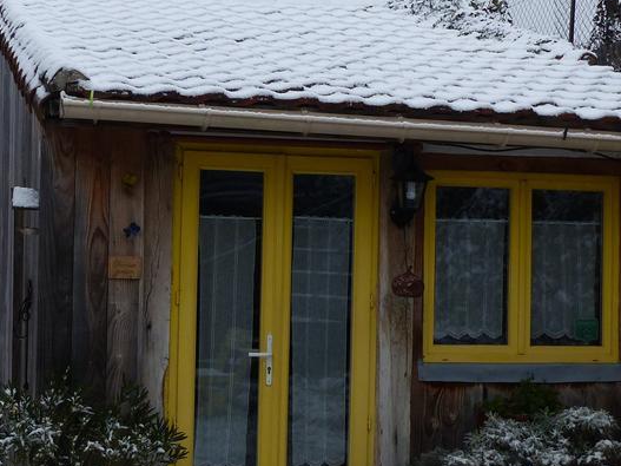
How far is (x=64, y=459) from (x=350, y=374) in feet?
5.76

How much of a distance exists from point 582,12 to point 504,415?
5.64 metres

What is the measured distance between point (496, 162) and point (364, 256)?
103 cm

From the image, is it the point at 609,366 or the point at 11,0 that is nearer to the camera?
the point at 609,366

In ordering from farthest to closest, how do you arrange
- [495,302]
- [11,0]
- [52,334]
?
[11,0] > [495,302] > [52,334]

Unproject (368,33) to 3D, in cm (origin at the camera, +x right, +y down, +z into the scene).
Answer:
(45, -158, 749)

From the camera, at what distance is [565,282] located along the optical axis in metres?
6.08

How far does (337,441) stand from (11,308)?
2.73m

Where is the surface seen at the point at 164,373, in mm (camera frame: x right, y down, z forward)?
(-821, 783, 5280)

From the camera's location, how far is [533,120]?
18.0ft

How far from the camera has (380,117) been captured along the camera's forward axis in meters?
5.18

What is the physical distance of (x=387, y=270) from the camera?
570cm

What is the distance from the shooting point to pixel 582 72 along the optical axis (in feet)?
23.0

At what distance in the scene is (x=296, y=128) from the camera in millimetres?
5002

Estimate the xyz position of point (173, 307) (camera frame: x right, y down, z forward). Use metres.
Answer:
(-0.77, 0.42, 5.31)

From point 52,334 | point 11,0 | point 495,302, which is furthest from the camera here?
point 11,0

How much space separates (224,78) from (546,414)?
2718 millimetres

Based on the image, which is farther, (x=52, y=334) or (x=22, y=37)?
(x=22, y=37)

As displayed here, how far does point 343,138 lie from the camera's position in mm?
5585

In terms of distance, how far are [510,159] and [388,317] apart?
1.25m

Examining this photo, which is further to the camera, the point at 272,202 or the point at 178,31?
the point at 178,31

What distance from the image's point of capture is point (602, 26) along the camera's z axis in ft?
31.8

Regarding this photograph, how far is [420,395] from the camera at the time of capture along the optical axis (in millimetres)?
5761
